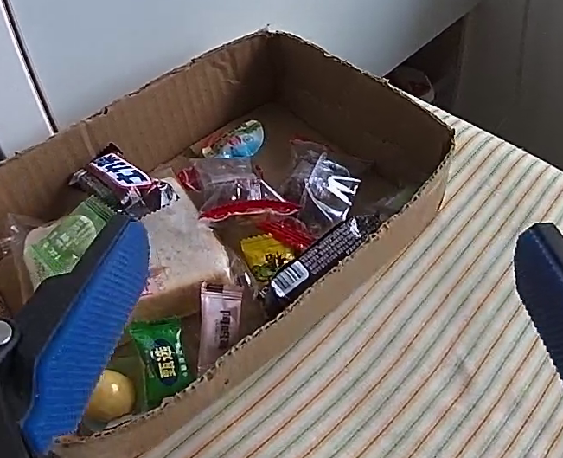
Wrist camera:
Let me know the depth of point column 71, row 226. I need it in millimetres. 258
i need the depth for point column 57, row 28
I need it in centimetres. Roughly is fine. 29
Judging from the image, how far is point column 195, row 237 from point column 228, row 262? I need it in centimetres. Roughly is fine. 2
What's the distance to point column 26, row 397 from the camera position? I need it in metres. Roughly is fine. 0.08
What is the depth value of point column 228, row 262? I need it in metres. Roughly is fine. 0.28
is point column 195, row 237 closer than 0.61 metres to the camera Yes.
